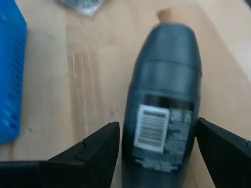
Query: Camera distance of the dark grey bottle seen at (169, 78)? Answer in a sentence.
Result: In camera coordinates, the dark grey bottle seen at (169, 78) has a depth of 4 inches.
